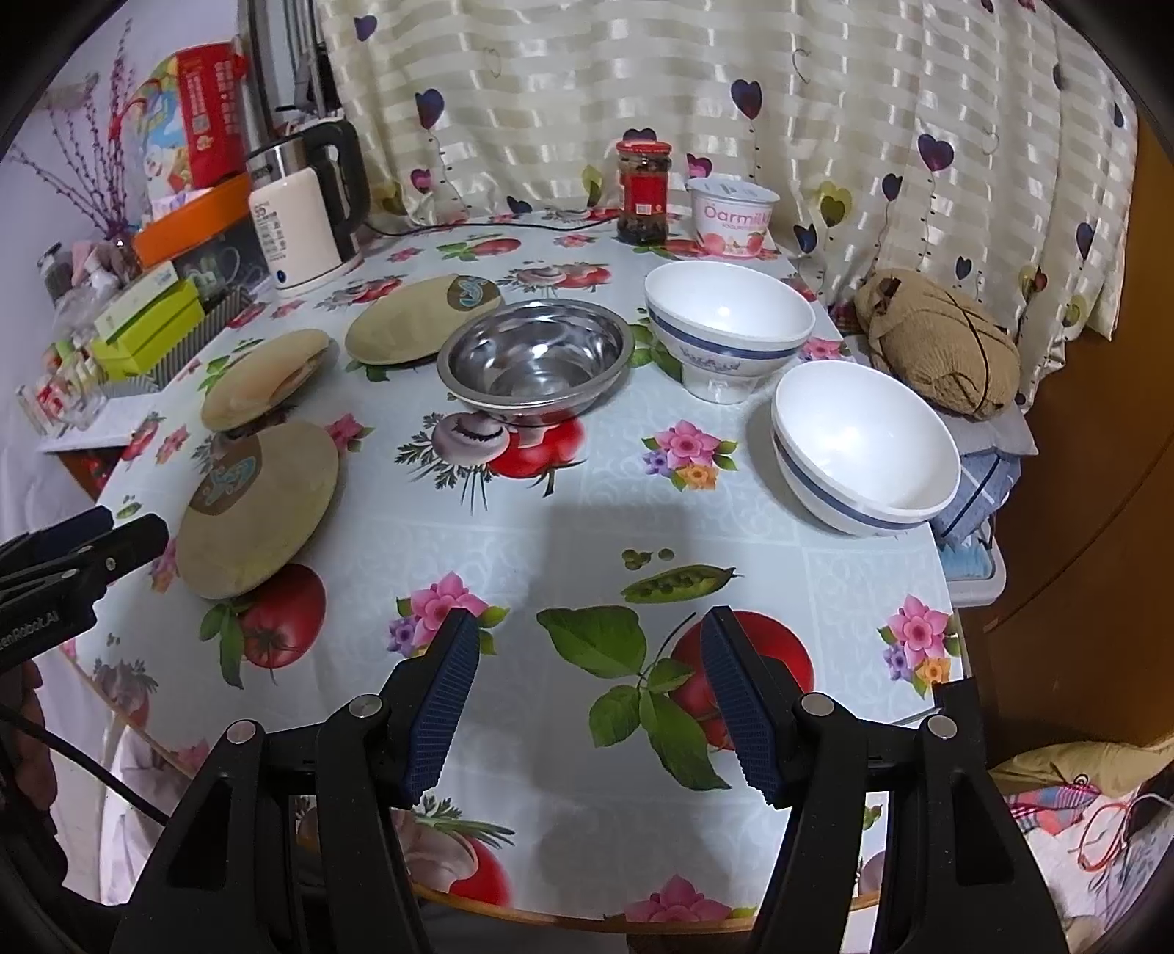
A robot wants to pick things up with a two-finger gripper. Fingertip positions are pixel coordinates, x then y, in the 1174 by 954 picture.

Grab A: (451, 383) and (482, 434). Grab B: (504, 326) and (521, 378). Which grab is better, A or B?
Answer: B

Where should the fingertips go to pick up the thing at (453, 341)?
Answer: [[421, 406], [508, 390]]

